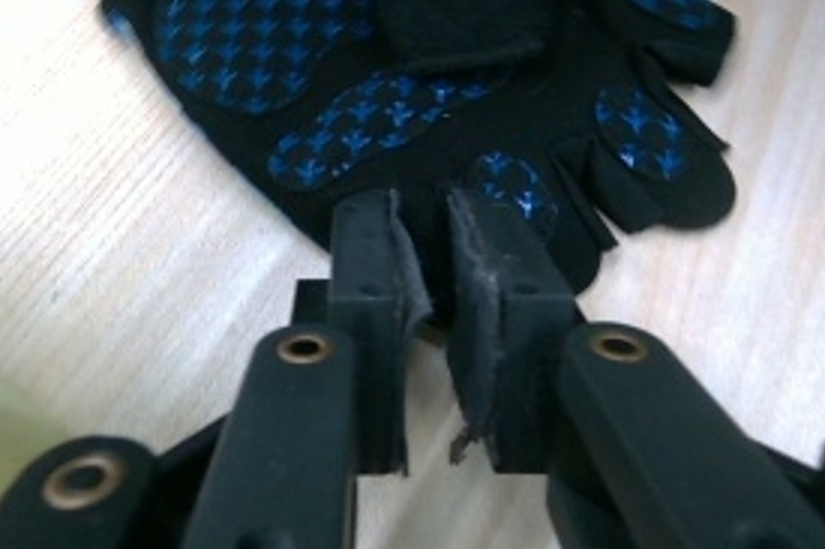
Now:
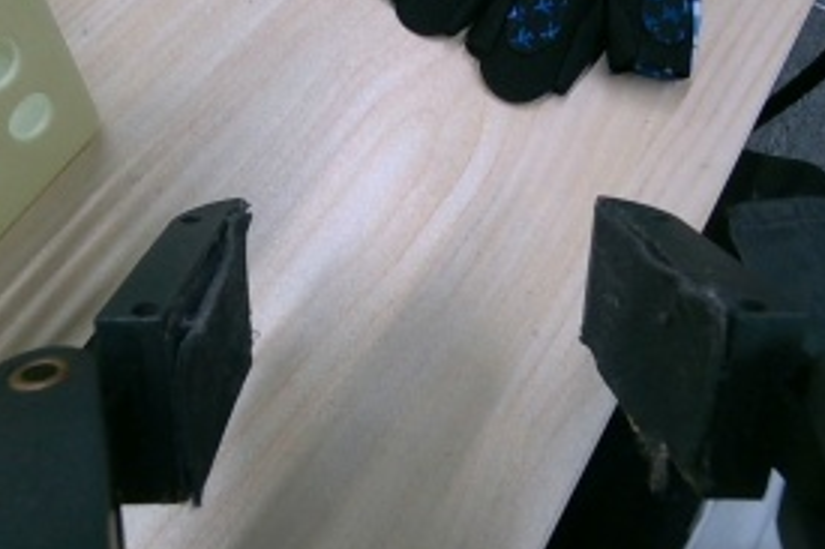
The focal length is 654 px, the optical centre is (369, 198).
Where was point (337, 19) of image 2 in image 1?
hidden
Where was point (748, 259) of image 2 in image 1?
out of view
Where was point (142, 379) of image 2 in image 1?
on the gripper
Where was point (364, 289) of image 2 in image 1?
out of view
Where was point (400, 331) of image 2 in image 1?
out of view
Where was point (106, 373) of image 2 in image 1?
on the gripper
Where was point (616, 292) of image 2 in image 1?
on the gripper
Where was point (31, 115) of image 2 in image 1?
out of view
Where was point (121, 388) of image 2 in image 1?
on the gripper
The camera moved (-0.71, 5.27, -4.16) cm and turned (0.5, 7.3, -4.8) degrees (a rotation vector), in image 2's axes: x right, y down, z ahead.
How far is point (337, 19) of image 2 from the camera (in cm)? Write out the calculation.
Match in image 1: hidden, so can't triangulate
Depth ≈ 15.9 cm
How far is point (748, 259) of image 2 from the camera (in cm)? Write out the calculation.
Match in image 1: out of view, so can't triangulate
Depth ≈ 22.8 cm
